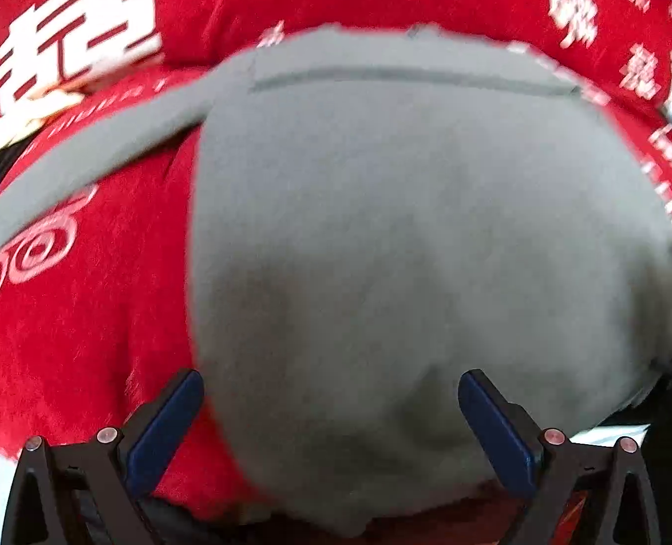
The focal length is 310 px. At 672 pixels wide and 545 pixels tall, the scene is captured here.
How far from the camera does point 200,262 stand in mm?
142

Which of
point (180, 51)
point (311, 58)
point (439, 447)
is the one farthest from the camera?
point (180, 51)

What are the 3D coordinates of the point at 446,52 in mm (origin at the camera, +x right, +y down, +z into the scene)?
(128, -254, 268)

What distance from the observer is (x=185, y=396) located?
0.301 feet

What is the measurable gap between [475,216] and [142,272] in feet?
0.66

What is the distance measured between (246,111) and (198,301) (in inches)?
5.80

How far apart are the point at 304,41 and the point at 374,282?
329mm

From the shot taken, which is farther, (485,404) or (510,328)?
(510,328)

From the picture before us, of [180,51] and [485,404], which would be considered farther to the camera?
[180,51]

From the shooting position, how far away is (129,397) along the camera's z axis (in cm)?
14.1

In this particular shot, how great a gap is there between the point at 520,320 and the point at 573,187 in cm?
11.6

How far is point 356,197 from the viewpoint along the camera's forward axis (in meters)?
0.16

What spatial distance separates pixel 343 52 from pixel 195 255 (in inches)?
10.08

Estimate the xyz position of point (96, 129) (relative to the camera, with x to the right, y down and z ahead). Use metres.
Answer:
(-0.257, -0.158, 0.227)

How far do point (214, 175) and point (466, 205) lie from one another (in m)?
0.15

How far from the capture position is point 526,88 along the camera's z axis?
223mm

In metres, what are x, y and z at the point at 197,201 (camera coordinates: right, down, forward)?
(-0.078, -0.041, 0.158)

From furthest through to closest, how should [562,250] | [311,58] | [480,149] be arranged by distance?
[311,58], [480,149], [562,250]

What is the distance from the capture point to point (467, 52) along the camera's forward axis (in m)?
0.28

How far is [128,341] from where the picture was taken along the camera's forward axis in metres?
0.16

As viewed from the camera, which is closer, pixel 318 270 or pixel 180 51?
pixel 318 270

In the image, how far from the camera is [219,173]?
6.60 inches

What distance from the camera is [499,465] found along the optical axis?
6.9 cm
